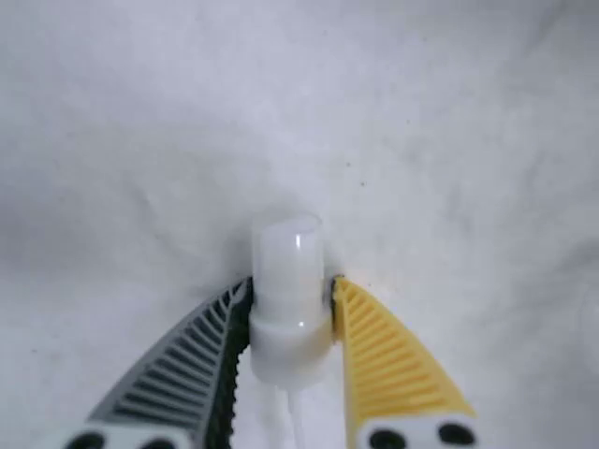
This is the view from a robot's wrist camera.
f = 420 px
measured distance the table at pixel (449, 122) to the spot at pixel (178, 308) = 10.1 centimetres
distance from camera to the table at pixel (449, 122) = 11.8 centimetres
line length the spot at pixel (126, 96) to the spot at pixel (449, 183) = 9.4 centimetres
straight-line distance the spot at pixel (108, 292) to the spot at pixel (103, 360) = 2.8 centimetres
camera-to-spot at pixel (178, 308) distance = 13.9 centimetres
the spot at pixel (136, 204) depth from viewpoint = 12.6 centimetres
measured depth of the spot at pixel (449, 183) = 12.4 centimetres
